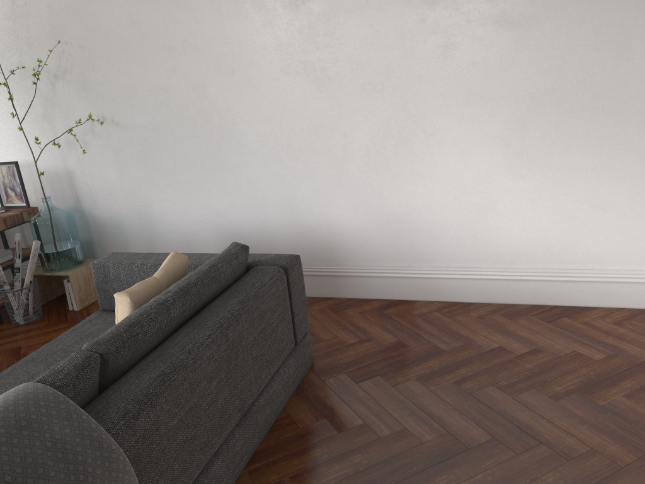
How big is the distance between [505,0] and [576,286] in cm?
173

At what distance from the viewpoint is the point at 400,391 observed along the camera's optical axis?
2778 millimetres

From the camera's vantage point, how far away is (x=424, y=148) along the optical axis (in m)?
3.47

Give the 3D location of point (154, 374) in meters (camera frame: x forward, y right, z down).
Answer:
(1.87, -0.56, 0.40)

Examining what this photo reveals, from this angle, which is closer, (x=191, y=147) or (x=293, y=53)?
(x=293, y=53)

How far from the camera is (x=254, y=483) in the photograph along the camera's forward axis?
2265 millimetres

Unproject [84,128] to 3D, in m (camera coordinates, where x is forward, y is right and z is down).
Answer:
(4.23, -1.80, -0.95)

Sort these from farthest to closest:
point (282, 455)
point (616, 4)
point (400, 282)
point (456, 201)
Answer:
point (400, 282)
point (456, 201)
point (616, 4)
point (282, 455)

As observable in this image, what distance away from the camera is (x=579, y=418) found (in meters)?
2.44

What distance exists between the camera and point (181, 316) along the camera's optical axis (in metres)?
2.21

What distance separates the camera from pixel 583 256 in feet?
11.1

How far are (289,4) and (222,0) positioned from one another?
0.46 meters

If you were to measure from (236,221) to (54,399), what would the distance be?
2.58m

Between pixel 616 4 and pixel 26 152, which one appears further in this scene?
pixel 26 152

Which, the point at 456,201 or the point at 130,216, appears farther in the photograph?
the point at 130,216

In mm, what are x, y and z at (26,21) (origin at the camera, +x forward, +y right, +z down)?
(4073, -2161, -1699)

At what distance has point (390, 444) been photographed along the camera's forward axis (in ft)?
7.89

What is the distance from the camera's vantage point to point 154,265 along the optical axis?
3.05 meters

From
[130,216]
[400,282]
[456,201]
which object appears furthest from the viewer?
[130,216]

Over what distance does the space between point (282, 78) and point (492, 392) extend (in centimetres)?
229

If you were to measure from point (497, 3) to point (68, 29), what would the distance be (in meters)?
2.93

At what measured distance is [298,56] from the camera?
11.6ft

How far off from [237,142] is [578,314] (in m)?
2.47
